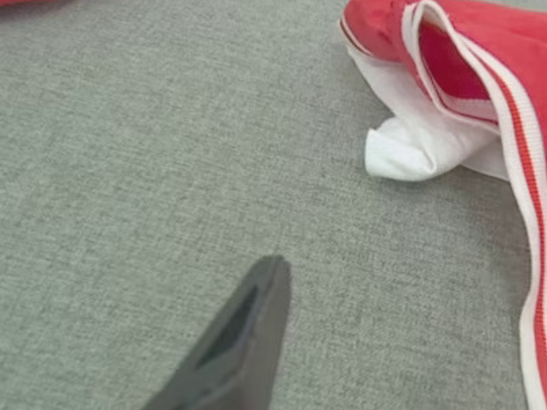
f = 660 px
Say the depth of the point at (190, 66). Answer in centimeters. 24.6 centimeters.
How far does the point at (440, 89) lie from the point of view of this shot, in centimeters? 19.7 centimeters.
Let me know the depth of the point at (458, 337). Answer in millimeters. 171 millimeters.
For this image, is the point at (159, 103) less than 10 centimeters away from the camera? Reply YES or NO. NO.
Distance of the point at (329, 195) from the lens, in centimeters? 20.5 centimeters.
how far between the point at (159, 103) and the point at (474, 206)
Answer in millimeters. 108 millimeters.
